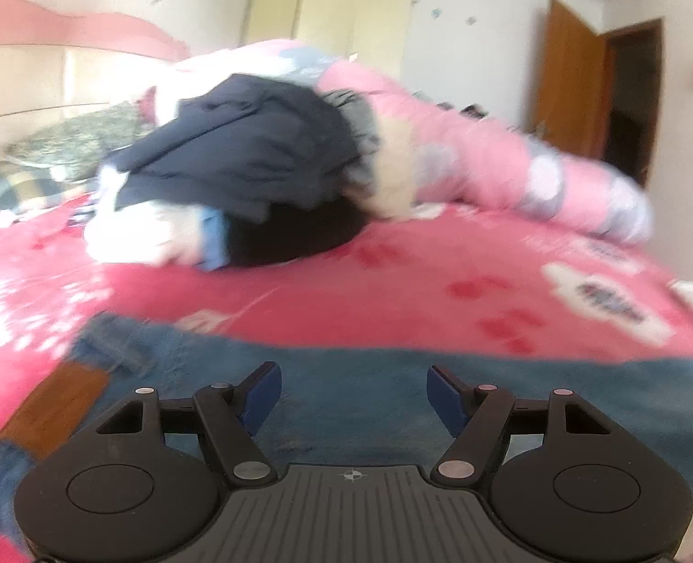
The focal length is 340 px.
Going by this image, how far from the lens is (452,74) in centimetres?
217.9

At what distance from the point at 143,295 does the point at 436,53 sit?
104.80 inches

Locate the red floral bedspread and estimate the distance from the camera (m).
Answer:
(399,289), 0.399 m

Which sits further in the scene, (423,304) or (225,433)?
(423,304)

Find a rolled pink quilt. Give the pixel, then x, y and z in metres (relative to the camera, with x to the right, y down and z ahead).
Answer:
(514, 169), at (0.396, -0.269, 0.725)

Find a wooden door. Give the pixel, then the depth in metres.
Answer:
(570, 105), 1.916 metres

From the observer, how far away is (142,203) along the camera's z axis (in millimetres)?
323

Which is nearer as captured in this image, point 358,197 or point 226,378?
point 226,378

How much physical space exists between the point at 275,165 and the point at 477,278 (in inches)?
12.00

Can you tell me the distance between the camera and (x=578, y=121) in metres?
2.003

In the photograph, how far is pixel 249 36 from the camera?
1.819m

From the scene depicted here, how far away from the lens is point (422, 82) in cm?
222.9

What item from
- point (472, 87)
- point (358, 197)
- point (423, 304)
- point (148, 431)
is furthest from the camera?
point (472, 87)

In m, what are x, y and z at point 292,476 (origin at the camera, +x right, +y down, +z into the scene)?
(-0.011, 0.038, 0.060)

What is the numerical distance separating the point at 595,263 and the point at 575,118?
2147 millimetres

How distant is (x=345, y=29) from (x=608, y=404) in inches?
90.54

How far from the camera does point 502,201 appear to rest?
0.775m

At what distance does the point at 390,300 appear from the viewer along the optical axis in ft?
1.211

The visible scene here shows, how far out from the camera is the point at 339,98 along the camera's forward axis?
51.4cm

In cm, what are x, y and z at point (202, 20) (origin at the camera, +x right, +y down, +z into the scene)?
(-76.6, -138.0, 132.1)
